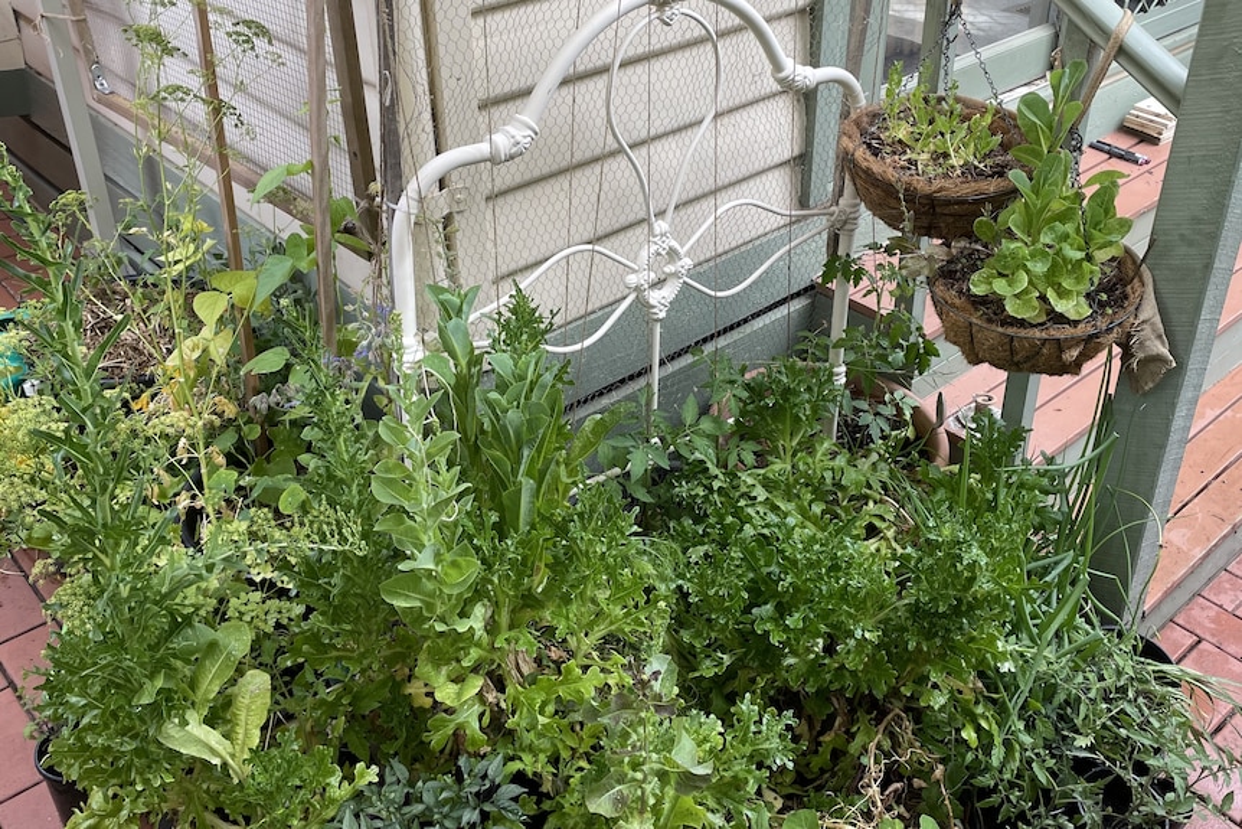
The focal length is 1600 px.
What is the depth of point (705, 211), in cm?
321.4
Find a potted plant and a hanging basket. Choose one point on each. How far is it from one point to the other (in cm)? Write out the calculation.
Potted plant: at (1043, 257), depth ≈ 244.6 cm
Hanging basket: at (1035, 338), depth ≈ 244.9 cm
Difference across the image ≈ 12.4 cm
Depth difference = 244.9 - 244.6 = 0.3 cm
Total distance = √(difference across the image² + depth difference²) = √(12.4² + 0.3²) = 12.4 cm
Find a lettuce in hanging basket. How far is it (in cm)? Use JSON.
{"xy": [1051, 216], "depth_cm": 246.8}
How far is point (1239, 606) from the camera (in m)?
3.238
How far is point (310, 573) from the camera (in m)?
2.264
